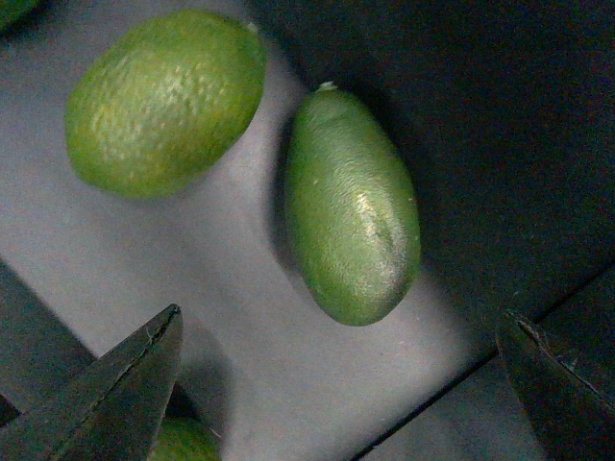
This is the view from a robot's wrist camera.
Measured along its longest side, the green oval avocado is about 3.9 inches.
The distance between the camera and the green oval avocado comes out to 5.4 inches.
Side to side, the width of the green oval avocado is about 2.0 inches.
